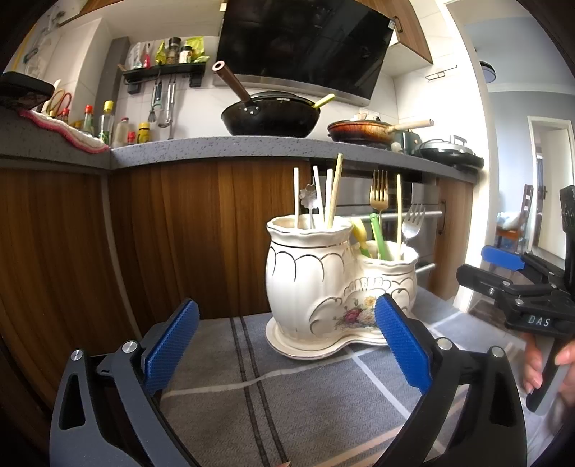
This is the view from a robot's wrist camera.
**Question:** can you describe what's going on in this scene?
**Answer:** a black gripper with blue pads is reaching toward a cream ceramic utensil holder on a grey striped cloth, with forks and sticks standing in it. behind it is a kitchen counter with pans on top and wood panelling below. another similar gripper is held by a hand on the right.

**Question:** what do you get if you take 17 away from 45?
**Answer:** 28

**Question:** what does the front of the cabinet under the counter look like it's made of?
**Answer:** dark brown wood

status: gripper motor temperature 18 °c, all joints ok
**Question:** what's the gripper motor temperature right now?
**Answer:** 18 °c

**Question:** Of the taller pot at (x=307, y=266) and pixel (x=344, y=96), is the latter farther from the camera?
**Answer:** yes

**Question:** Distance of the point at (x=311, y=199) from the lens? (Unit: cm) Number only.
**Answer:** 25.1

